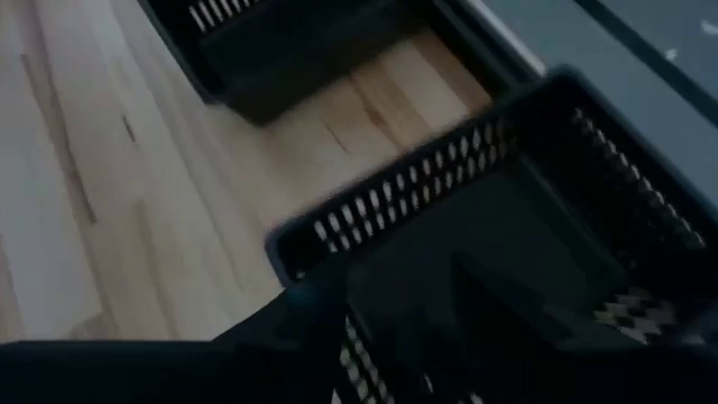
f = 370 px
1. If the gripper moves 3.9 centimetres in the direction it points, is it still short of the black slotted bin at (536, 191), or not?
yes
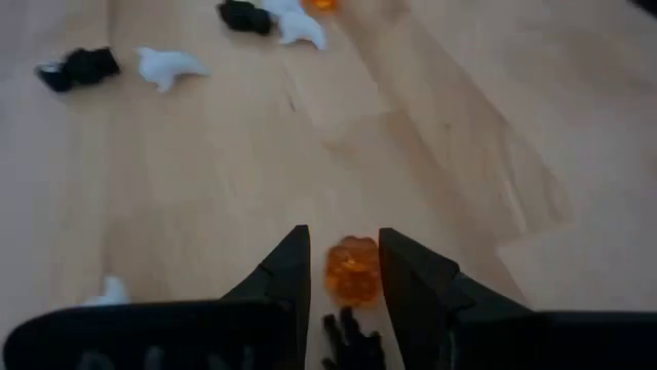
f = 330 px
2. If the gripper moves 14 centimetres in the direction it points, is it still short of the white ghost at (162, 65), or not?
no
